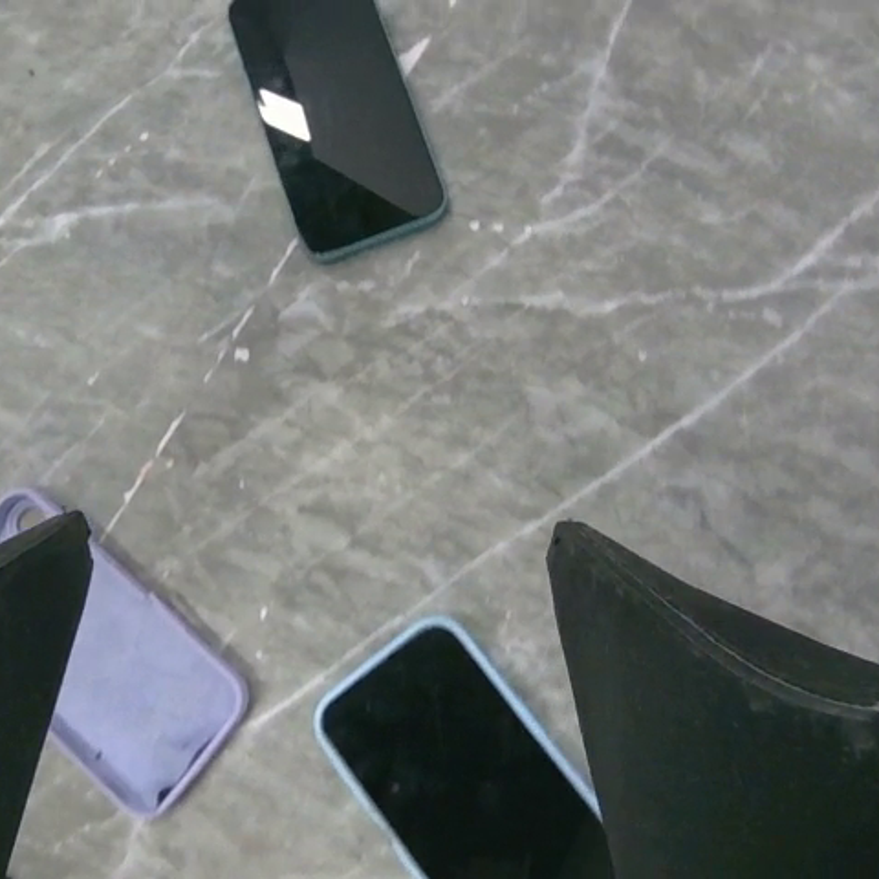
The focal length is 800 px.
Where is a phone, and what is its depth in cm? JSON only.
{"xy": [334, 119], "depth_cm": 37.8}
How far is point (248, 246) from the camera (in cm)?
38.1
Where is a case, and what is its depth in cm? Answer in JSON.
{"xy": [151, 687], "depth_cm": 35.2}
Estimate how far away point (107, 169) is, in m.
0.40
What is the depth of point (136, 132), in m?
0.40
